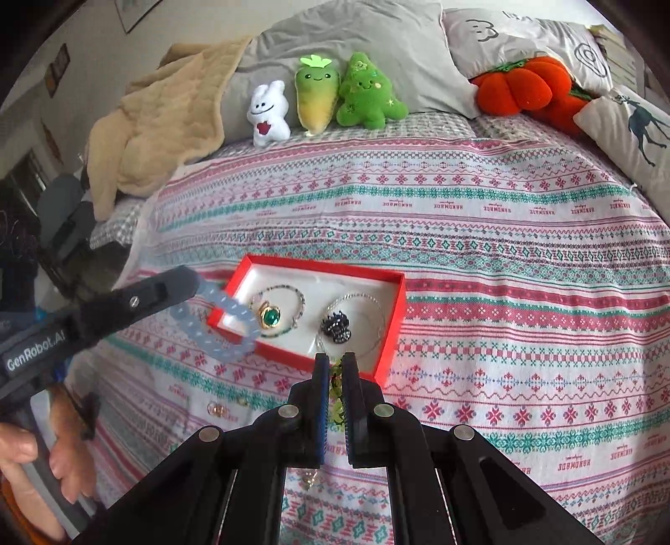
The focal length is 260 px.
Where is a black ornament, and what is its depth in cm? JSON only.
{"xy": [335, 327], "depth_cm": 21.3}
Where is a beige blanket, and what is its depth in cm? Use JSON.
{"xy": [168, 126], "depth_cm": 62.5}
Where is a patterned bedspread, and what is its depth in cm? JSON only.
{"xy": [502, 336], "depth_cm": 20.1}
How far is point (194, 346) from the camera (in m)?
0.280
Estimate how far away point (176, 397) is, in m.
0.248
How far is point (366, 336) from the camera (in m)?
0.209
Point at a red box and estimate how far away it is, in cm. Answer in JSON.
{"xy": [327, 266], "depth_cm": 24.3}
